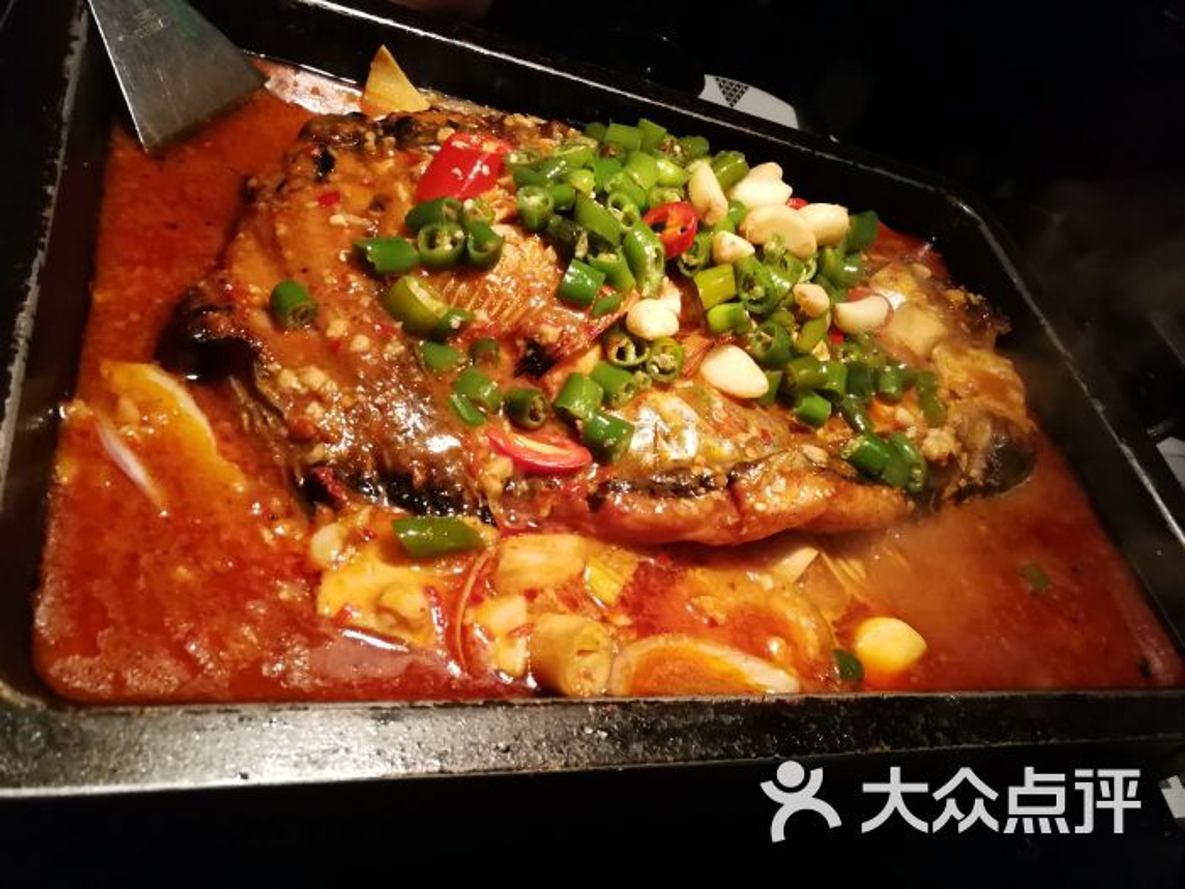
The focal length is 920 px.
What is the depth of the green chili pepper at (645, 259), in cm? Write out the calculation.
Edge pixels: (633, 223), (659, 290)
Actual size ≈ 2.4 cm
Size in pixels = sqrt((659 - 633)^2 + (290 - 223)^2) = 72 px
Distance from the camera = focal length * actual size / size in pixels = 920 * 2.4 / 72 = 30.7 cm
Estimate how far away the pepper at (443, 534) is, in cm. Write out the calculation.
Edge pixels: (394, 537), (482, 537)
Actual size ≈ 2.3 cm
Size in pixels = 482 - 394 = 88 px
Distance from the camera = focal length * actual size / size in pixels = 920 * 2.3 / 88 = 24.0 cm
